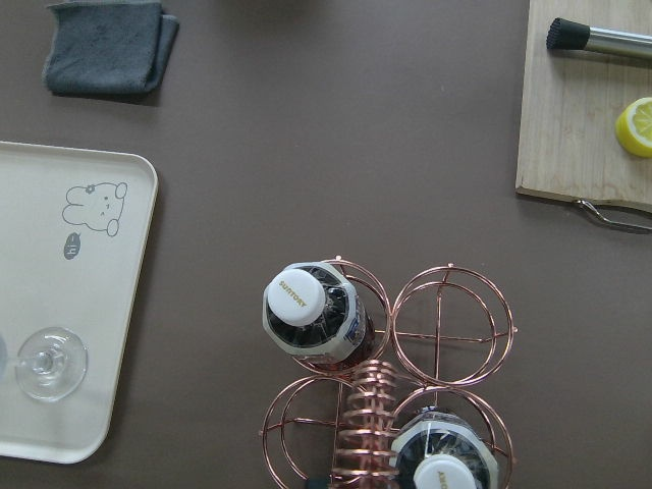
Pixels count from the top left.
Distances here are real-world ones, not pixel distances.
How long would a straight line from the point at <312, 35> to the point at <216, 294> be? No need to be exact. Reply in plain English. Taking depth into account, the point at <312, 35> and the point at <216, 294> are 0.32 metres apart.
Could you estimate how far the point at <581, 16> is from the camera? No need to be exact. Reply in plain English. From the lens, the point at <581, 16> is about 0.54 metres away.
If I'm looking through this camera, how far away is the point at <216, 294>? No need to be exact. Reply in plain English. From where the picture was taken, the point at <216, 294> is about 0.48 metres away.
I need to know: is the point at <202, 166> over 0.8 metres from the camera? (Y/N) N.
